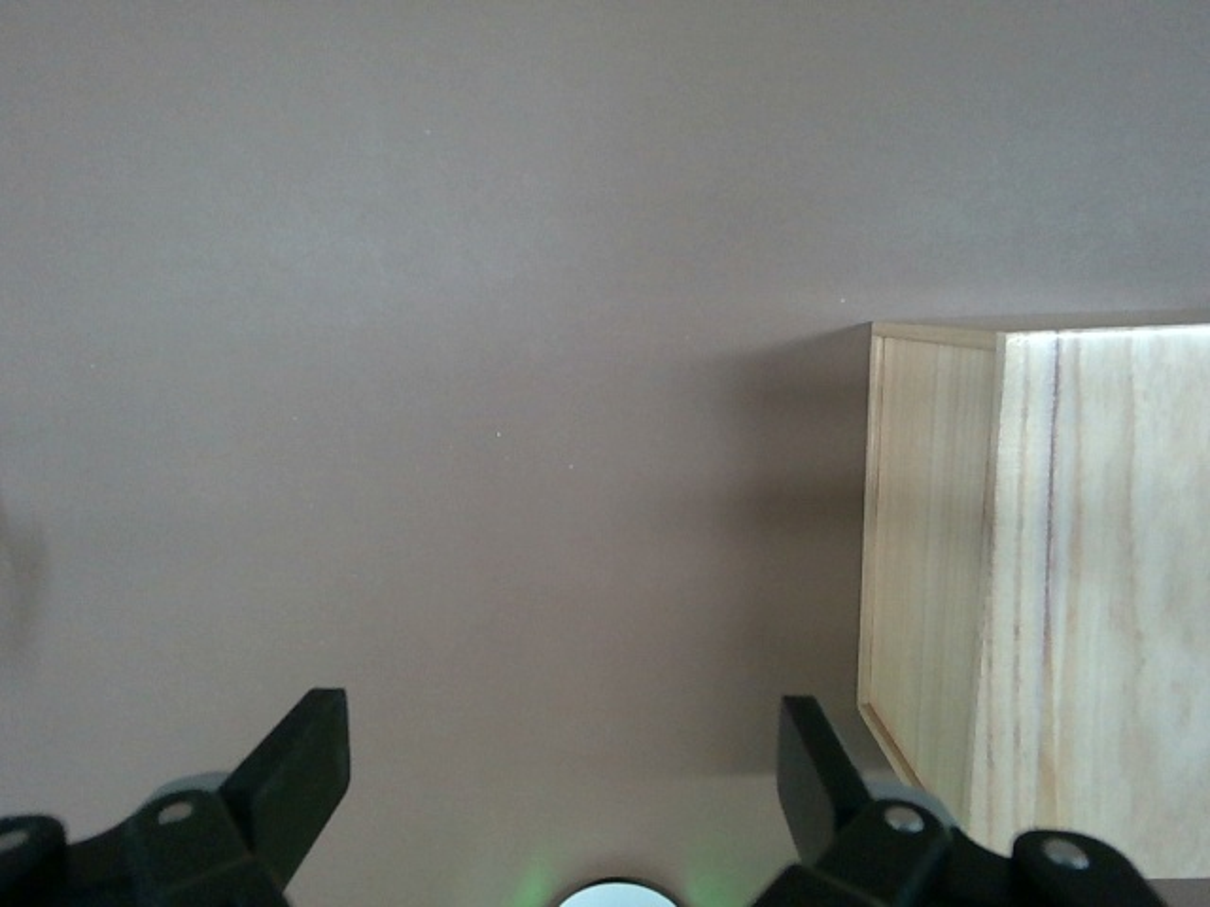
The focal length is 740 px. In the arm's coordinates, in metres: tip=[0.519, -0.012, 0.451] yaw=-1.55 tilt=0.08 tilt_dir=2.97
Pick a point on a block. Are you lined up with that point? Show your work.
Block: at (1035, 669)
Where the gripper would land: (607, 444)
Error right in the image ≈ 0.252 m
Error up in the image ≈ -0.108 m
Image right, in the arm's axes = (cos(yaw), sin(yaw)) = (cos(-1.55), sin(-1.55)) = (0.021, -1.000)
Image up, in the arm's axes = (-sin(yaw), cos(yaw)) = (1.000, 0.021)
Move = error right · image right + error up · image up = 0.252 · (0.021, -1.000) + (-0.108) · (1.000, 0.021) = (-0.103, -0.254) m
Goal = tip + move = (0.519, -0.012) + (-0.103, -0.254) = (0.416, -0.266) m
Distance to move = √((-0.103)² + (-0.254)²) = 0.274 m
Lined up (within 0.02 m)? 0.274 ≥ 0.02, so no
